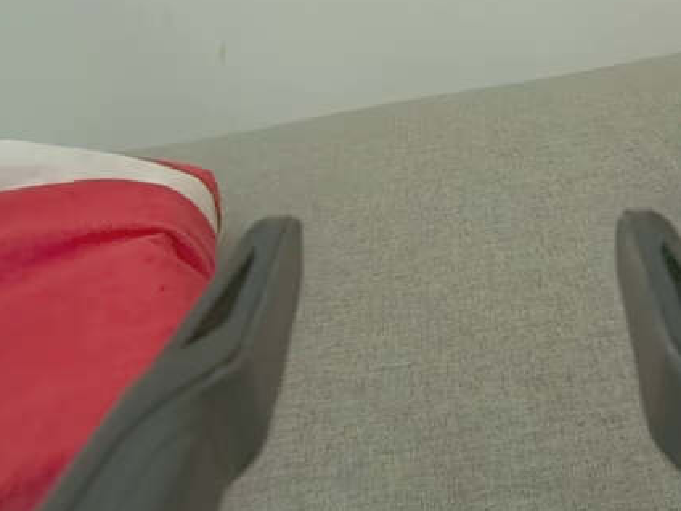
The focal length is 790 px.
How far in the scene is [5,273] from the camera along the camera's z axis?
30.0cm

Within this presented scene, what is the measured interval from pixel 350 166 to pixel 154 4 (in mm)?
329

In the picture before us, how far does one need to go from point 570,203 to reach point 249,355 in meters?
0.264

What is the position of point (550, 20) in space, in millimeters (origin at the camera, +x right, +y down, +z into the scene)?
(173, -197, 629)

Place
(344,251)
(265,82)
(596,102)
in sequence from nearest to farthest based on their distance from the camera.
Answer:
(344,251) < (596,102) < (265,82)

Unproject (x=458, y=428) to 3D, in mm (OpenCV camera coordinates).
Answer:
(37, 54, 248)

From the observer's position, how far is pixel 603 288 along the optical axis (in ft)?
0.915

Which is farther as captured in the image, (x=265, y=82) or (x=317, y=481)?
(x=265, y=82)

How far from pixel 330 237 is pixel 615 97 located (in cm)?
18.8

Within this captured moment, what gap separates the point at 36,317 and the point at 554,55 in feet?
1.616

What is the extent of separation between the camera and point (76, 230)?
302 millimetres

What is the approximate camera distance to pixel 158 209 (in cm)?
31.2

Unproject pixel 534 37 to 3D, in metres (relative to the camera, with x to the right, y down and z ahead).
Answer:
(0.161, -0.184, 0.638)

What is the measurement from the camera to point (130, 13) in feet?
2.178

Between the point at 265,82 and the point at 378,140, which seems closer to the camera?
the point at 378,140

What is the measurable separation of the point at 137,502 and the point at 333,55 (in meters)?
0.621

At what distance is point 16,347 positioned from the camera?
0.926 ft

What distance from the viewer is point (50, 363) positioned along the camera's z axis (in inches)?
10.76

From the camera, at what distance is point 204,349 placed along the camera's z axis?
0.296ft

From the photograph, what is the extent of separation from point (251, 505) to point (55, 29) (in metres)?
0.542

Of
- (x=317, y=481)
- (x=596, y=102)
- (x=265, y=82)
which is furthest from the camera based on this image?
(x=265, y=82)

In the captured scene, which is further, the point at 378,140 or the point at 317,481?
the point at 378,140

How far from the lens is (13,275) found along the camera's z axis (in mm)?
299
